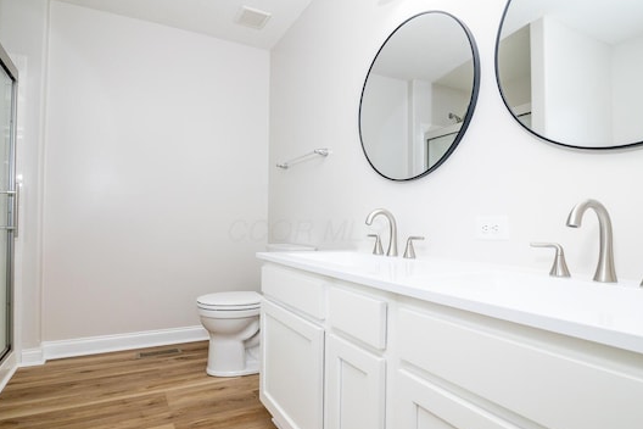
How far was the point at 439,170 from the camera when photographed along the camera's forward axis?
4.88ft

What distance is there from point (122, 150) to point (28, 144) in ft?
1.85

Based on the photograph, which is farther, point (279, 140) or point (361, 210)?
point (279, 140)

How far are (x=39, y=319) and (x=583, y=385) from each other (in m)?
2.98

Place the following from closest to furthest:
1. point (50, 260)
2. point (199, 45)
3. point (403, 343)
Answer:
point (403, 343) → point (50, 260) → point (199, 45)

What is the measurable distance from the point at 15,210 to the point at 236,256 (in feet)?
5.10

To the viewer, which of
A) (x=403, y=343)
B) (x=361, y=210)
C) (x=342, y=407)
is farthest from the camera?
(x=361, y=210)

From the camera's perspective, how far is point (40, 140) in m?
2.33

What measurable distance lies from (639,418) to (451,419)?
0.33 metres

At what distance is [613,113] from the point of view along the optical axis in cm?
99

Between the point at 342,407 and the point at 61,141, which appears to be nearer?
the point at 342,407

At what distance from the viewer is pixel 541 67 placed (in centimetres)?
116

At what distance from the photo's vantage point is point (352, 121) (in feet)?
6.69

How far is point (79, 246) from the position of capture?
245cm

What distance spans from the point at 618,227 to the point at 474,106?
0.62m

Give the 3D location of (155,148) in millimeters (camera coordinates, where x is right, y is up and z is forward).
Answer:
(-1318, 520, 2716)

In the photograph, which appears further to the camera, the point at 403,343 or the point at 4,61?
the point at 4,61

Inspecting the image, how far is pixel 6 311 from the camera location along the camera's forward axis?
7.00ft

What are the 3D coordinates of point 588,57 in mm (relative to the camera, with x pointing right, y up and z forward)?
(763, 446, 1064)

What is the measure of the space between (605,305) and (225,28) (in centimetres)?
298

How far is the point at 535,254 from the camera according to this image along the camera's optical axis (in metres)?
1.13

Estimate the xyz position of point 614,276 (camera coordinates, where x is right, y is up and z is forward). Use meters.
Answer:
(0.75, -0.16, 0.93)

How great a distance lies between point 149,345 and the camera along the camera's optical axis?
2.62m
